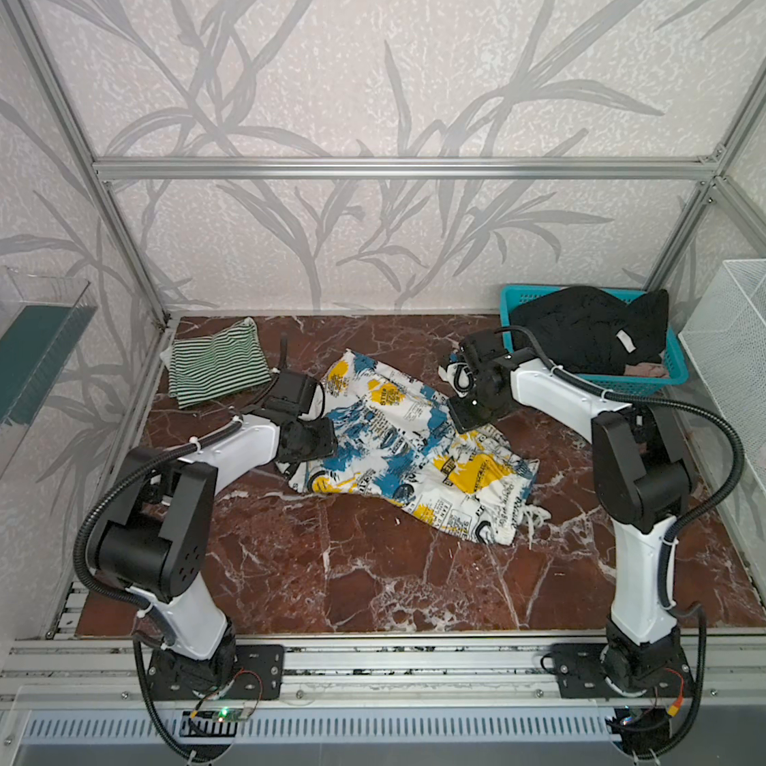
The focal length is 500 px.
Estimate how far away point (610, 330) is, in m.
1.06
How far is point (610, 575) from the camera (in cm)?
84.8
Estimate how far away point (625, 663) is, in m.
0.66
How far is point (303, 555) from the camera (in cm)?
86.9
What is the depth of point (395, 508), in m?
0.90
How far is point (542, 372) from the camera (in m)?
0.70
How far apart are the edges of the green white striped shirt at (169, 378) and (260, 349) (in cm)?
20.3
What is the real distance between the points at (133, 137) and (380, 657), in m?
1.00
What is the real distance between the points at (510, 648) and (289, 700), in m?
0.34
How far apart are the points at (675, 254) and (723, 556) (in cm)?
62.6
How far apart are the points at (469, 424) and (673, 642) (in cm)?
41.3
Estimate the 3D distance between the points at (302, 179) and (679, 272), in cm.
85.9
